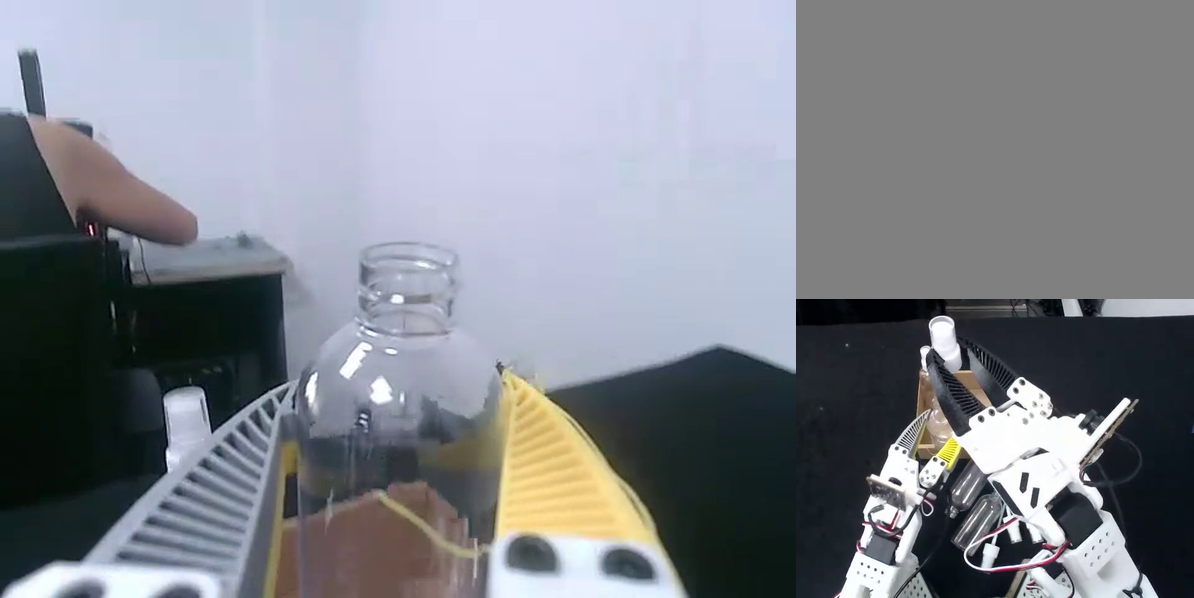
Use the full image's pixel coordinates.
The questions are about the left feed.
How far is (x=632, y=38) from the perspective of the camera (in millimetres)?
765

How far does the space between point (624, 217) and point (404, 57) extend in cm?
65.2

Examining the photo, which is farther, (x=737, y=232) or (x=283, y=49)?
(x=283, y=49)

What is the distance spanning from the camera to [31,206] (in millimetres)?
708

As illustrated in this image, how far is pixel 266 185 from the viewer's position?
1895 millimetres

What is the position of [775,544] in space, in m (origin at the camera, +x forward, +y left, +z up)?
(0.414, -0.289, -0.187)

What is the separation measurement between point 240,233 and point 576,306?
4.144 feet

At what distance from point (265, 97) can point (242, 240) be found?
1.536ft

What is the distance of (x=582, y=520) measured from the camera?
0.278ft

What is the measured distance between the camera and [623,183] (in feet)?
2.633

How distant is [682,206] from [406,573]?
0.745 m

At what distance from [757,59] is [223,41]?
1513 mm

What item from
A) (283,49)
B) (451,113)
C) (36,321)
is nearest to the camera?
(36,321)

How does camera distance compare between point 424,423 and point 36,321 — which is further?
point 36,321

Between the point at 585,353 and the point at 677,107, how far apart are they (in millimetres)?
382

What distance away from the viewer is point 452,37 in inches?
42.60

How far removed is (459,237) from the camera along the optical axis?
44.75 inches

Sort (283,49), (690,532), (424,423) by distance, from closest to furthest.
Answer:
(424,423) < (690,532) < (283,49)

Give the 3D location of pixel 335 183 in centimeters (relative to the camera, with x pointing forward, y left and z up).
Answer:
(155.1, 13.3, 29.7)

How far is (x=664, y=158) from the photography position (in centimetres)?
74.5

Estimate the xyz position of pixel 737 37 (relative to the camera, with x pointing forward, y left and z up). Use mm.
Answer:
(649, -408, 293)

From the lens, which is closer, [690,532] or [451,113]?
[690,532]

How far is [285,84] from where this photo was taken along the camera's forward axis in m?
1.704
